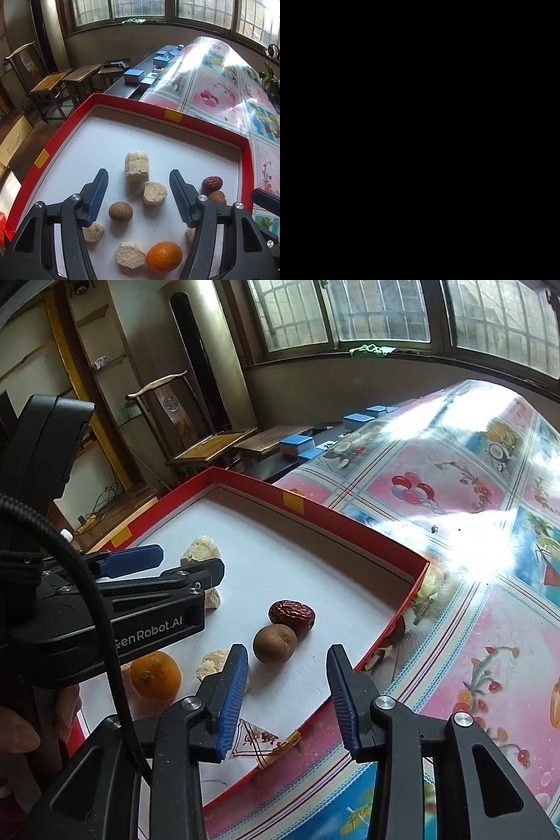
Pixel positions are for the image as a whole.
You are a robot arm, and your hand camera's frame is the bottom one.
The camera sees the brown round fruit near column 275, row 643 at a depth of 14 cm.
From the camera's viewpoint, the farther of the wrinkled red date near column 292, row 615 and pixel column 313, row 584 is pixel column 313, row 584.
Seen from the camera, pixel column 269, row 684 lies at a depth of 14 cm.
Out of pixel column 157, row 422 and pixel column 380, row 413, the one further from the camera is pixel column 157, row 422.
